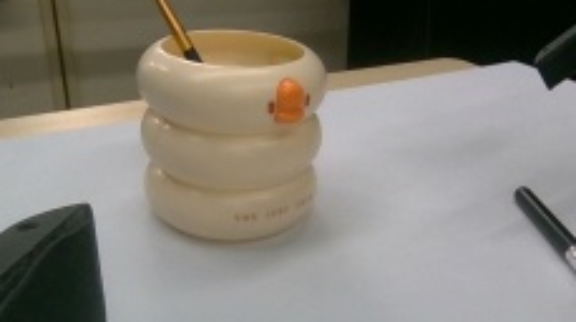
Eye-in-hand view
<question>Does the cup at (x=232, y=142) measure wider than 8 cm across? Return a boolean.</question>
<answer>true</answer>
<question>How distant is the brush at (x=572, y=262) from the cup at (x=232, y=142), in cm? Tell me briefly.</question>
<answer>As the crow flies, the cup at (x=232, y=142) to the brush at (x=572, y=262) is 20.0 cm.</answer>
